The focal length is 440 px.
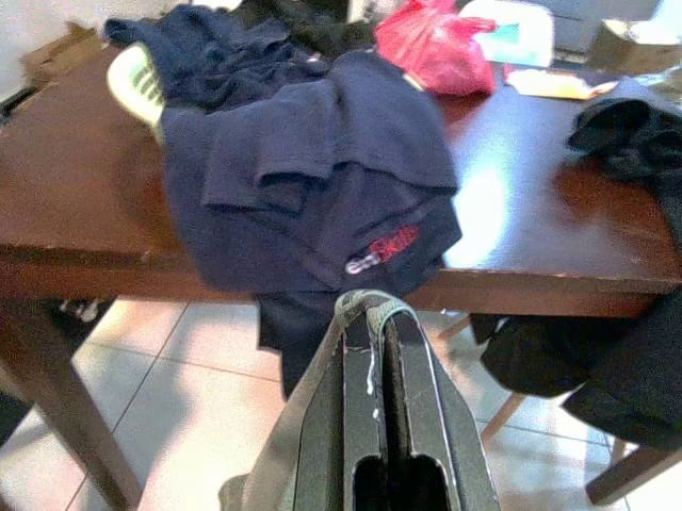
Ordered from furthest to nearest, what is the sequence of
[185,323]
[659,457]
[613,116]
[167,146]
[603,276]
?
1. [185,323]
2. [659,457]
3. [613,116]
4. [603,276]
5. [167,146]

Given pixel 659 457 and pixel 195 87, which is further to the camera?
pixel 659 457

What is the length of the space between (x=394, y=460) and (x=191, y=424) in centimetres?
92.8

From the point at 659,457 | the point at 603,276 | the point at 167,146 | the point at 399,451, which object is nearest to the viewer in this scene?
the point at 399,451

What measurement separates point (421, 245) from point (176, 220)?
0.19 m

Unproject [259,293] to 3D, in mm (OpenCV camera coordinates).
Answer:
(-65, 28, 332)

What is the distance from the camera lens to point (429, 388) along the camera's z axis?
0.245 ft

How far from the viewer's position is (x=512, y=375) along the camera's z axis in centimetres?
72.1

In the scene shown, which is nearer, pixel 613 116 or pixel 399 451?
pixel 399 451

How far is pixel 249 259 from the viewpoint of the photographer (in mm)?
322

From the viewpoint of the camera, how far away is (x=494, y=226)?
1.418 ft

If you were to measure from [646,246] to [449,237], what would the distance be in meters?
0.24

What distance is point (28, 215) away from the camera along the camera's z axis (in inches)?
14.08

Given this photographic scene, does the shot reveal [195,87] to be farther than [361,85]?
Yes

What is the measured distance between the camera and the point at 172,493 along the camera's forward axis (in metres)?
0.78

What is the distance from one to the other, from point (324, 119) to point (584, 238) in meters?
0.31

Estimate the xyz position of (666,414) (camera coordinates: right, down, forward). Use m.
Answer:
(0.341, 0.165, 0.441)

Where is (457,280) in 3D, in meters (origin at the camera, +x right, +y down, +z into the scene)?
(0.106, 0.022, 0.390)

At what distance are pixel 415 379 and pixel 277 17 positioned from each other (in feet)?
1.59

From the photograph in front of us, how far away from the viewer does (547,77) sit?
802mm

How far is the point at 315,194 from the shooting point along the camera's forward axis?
0.30 metres

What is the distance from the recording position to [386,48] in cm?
64.1

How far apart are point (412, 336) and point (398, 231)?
248mm
